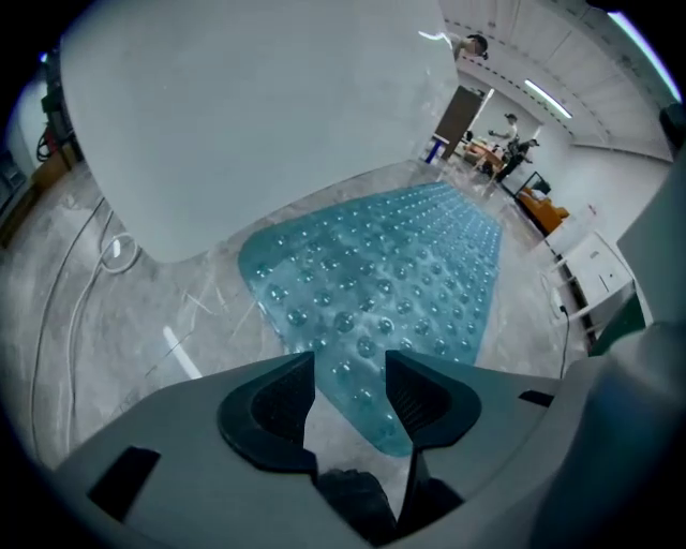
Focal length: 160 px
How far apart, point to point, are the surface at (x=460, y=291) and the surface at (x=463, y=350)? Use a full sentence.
A straight line from the surface at (x=460, y=291) to the surface at (x=463, y=350) would be 119mm long.
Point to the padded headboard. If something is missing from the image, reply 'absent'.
absent
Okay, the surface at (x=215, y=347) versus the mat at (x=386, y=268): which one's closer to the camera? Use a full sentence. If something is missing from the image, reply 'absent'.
Looking at the surface at (x=215, y=347) and the mat at (x=386, y=268), the camera sits closer to the surface at (x=215, y=347).
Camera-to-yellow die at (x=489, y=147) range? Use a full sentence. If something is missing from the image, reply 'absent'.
absent
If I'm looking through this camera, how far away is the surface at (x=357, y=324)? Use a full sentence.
As far as I can tell, the surface at (x=357, y=324) is 197mm from the camera.
